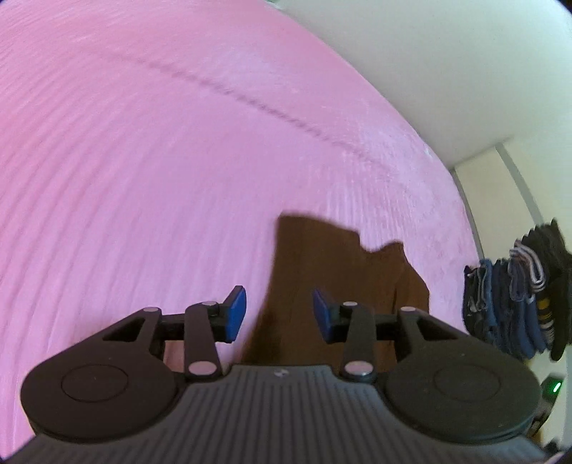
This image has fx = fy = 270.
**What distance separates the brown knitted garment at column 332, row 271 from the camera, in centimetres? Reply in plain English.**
In this image, the depth of the brown knitted garment at column 332, row 271 is roughly 26.1 cm.

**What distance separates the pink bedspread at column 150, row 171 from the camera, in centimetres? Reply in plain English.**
In this image, the depth of the pink bedspread at column 150, row 171 is roughly 19.8 cm.

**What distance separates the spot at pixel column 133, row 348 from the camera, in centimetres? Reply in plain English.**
In this image, the depth of the spot at pixel column 133, row 348 is roughly 6.3 cm.

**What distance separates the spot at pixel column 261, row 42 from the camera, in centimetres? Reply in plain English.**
In this image, the depth of the spot at pixel column 261, row 42 is roughly 41.2 cm.

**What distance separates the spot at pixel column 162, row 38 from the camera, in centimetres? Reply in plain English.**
In this image, the depth of the spot at pixel column 162, row 38 is roughly 26.4 cm.

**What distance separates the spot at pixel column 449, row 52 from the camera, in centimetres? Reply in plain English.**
In this image, the depth of the spot at pixel column 449, row 52 is roughly 69.6 cm.

